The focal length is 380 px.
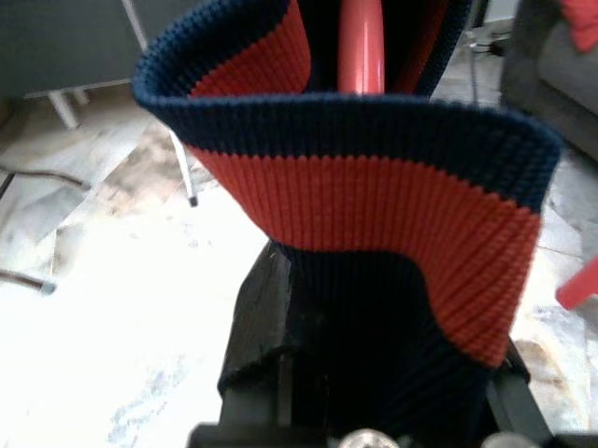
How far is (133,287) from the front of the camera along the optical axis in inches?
40.39

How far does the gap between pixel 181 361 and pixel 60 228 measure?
682mm

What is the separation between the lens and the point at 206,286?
3.315 ft

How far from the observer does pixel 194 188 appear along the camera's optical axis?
131.3 cm

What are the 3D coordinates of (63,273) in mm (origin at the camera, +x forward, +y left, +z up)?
(1075, 677, -156)

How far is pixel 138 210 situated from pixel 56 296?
0.356m

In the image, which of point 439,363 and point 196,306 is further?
point 196,306

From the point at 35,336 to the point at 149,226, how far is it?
41.6 cm

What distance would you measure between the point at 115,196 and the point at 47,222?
0.735 ft

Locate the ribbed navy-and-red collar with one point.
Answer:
(374, 177)

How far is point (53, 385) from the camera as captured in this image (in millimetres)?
850

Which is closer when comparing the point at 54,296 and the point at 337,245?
the point at 337,245

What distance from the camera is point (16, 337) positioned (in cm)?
94.2

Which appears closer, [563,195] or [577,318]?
[577,318]

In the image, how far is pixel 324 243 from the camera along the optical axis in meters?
0.060

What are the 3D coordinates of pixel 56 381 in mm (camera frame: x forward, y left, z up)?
(855, 553, -369)

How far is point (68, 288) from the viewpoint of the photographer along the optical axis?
1036 mm

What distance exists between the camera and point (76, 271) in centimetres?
108.1
